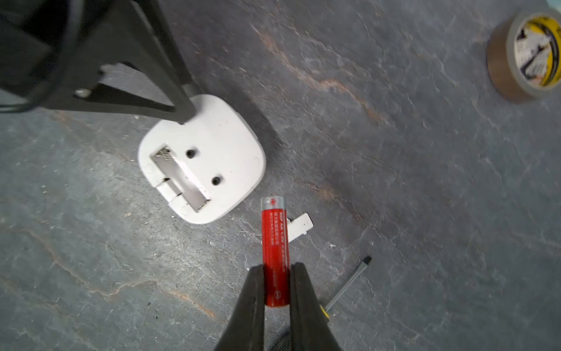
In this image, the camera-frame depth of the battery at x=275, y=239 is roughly 4 inches.
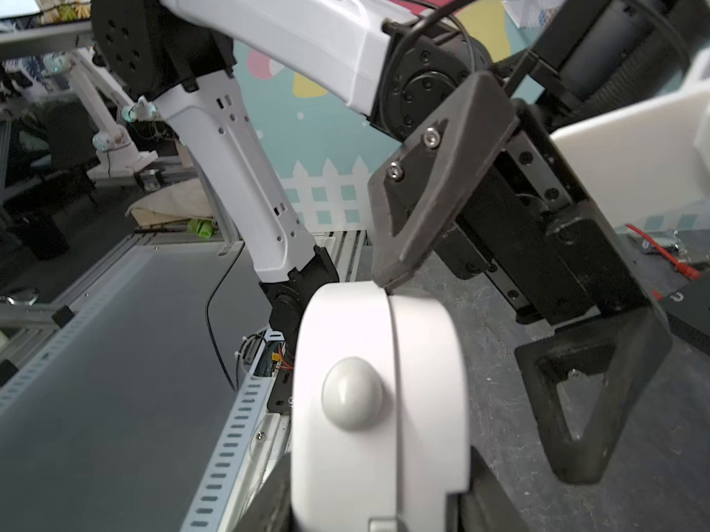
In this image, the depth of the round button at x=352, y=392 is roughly 3 inches.
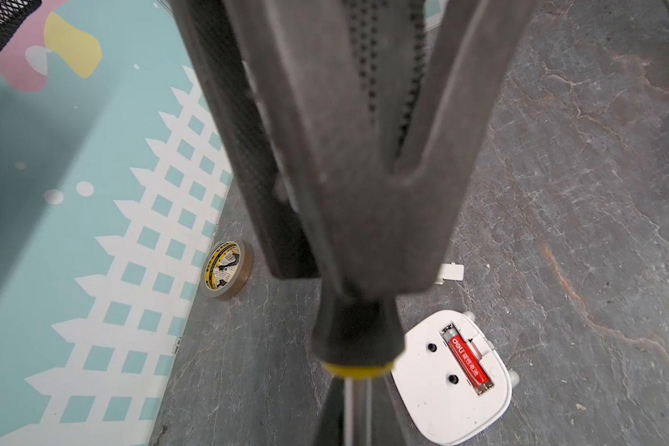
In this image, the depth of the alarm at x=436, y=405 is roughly 10 inches.
